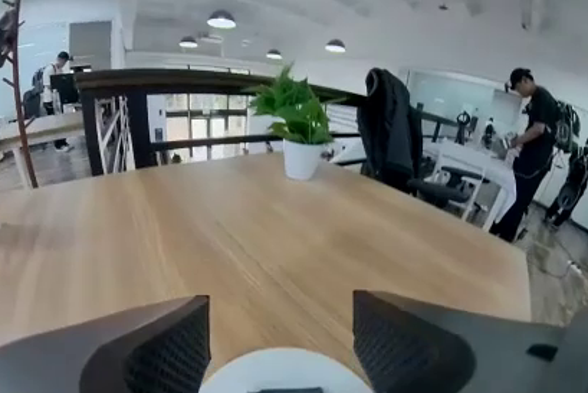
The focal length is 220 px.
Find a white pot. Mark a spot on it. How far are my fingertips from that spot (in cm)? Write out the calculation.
Where the fingertips would meet: at (296, 293), depth ≈ 11.0 cm
White pot: at (301, 159), depth ≈ 54.3 cm
Forward = object depth − fingertip depth = 54.3 − 11.0 = 43.3 cm
Right of the fingertips ≈ 4.2 cm
Down from the fingertips ≈ -14.0 cm
Distance = √(forward² + right² + down²) = √(43.3² + 4.2² + (-14.0)²) = 45.7 cm
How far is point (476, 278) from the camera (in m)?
0.275
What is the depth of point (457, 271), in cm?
29.3
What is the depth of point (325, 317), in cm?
21.9
